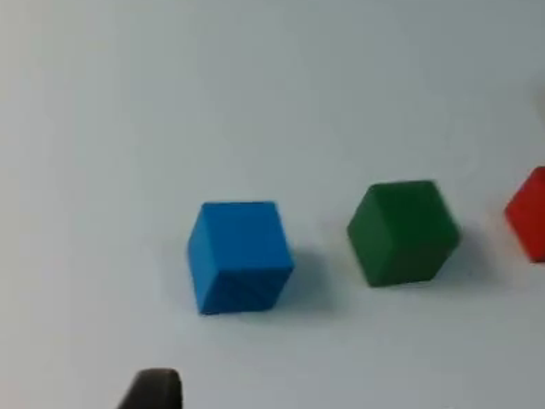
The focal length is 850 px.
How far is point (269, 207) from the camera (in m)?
0.524
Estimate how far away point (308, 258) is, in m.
0.571
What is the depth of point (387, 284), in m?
0.569
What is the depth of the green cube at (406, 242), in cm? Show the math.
Actual span ~ 7.1 cm
Edges: (383, 184), (422, 280)
Span in pixels = sqrt((422 - 383)**2 + (280 - 184)**2) = 104 px
Distance = focal length * actual span / span in pixels = 850 * 7.1 / 104 = 58.0 cm
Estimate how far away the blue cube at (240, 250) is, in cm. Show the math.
Actual span ~ 6.8 cm
Edges: (237, 202), (244, 311)
Span in pixels = sqrt((244 - 237)**2 + (311 - 202)**2) = 109 px
Distance = focal length * actual span / span in pixels = 850 * 6.8 / 109 = 53.0 cm
